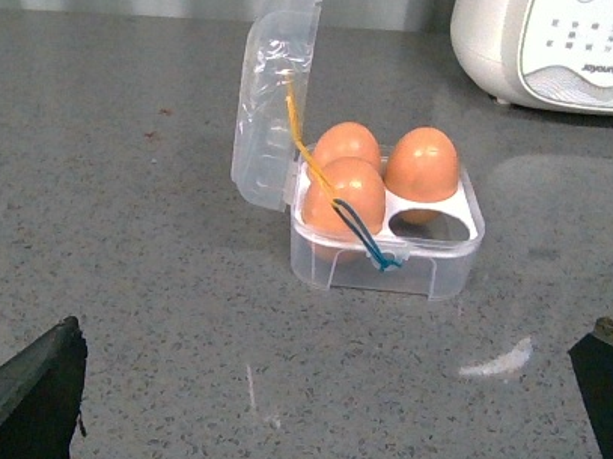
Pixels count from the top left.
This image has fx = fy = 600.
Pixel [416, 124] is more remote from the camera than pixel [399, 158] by 17.0 cm.
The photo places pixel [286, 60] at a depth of 26.1 cm.
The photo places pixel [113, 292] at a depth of 30.2 cm.
